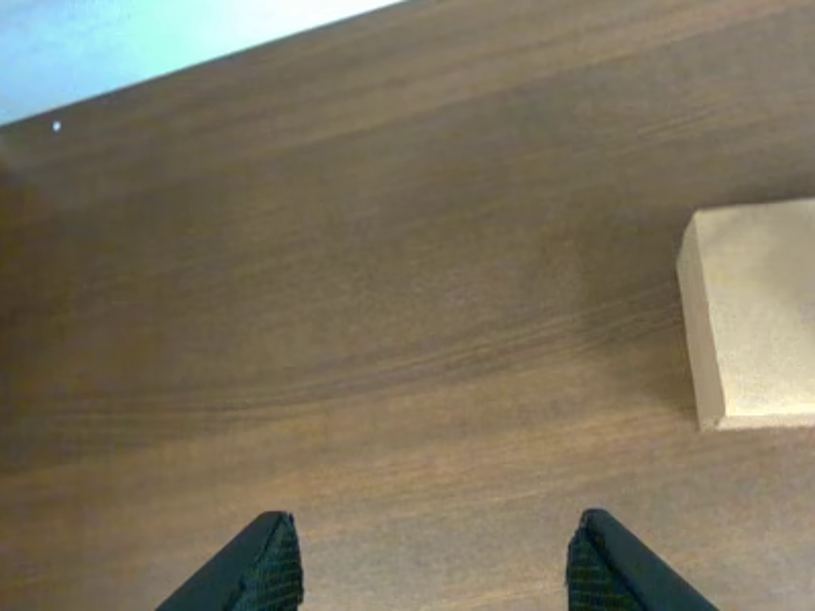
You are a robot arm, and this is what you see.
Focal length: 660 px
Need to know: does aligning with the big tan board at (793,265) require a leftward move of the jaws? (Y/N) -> N
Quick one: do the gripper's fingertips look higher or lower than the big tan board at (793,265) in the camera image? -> The gripper's fingertips are lower in the camera image.
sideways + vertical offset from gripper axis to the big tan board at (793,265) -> Go 21.5 cm right and 8.1 cm down.
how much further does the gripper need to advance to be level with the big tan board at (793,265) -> 30.7 cm more.
